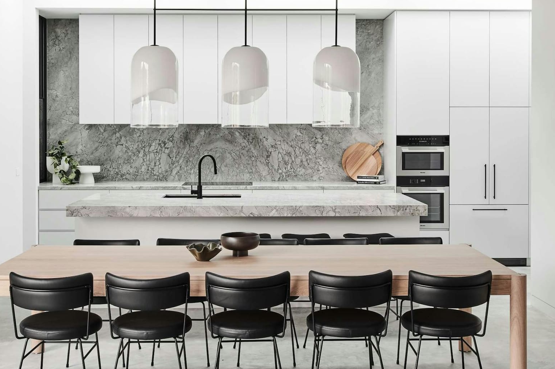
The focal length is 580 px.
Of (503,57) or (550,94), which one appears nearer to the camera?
(550,94)

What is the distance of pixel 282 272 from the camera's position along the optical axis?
3067 millimetres

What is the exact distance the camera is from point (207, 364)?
12.2ft

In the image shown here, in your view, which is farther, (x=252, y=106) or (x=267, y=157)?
(x=267, y=157)

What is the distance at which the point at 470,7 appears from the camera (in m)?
6.58

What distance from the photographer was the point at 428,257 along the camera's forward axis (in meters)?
3.57

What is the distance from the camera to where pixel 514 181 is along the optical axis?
667 centimetres

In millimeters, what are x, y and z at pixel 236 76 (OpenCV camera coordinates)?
(-242, -629, 3407)

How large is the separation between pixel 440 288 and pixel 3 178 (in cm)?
480

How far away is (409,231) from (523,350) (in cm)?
185

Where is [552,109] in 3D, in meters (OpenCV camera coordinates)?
(2.21, -0.61, 4.79)

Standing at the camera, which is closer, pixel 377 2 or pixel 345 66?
pixel 345 66

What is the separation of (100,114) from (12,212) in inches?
58.2

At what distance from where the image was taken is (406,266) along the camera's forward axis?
3.31 meters

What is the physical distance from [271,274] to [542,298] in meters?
3.02

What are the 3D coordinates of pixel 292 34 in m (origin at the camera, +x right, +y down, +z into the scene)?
(0.17, -1.74, 6.84)

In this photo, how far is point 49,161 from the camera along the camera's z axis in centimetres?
691

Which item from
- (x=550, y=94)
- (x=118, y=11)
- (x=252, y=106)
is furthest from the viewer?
(x=118, y=11)

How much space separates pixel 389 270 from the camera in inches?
120

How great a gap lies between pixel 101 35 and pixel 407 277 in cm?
501

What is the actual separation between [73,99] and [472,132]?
480cm

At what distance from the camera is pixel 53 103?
23.6ft

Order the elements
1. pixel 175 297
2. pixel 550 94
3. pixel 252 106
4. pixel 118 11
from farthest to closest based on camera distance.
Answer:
1. pixel 118 11
2. pixel 550 94
3. pixel 252 106
4. pixel 175 297
